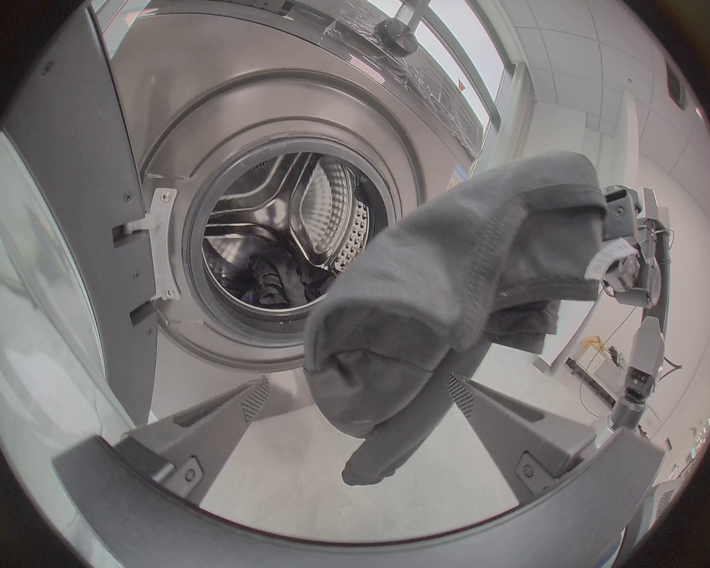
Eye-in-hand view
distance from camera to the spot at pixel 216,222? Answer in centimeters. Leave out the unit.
40.1
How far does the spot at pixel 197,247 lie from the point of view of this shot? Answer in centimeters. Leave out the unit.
17.5
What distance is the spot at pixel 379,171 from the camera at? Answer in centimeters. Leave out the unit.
25.0
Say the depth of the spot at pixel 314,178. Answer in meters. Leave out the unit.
0.475
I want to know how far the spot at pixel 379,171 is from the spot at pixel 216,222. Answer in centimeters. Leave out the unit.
40.8
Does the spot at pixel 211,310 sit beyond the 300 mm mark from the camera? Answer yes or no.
No
